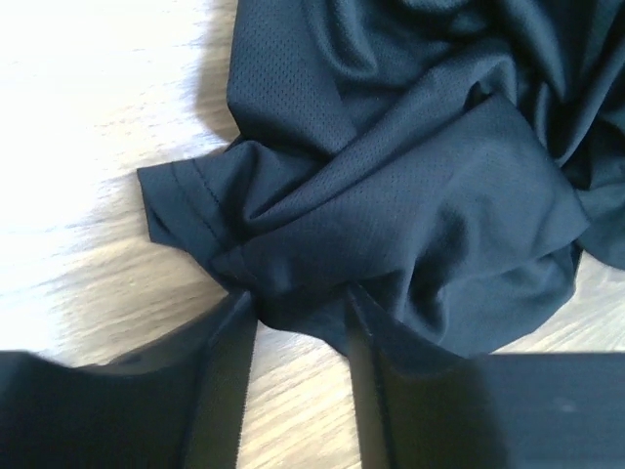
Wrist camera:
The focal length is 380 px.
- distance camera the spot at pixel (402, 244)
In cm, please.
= 13
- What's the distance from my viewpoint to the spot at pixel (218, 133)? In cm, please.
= 14
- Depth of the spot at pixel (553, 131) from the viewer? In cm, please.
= 16
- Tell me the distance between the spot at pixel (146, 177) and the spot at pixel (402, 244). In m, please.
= 0.09
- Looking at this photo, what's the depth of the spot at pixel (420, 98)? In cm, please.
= 13
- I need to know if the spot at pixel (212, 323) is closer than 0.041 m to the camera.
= no
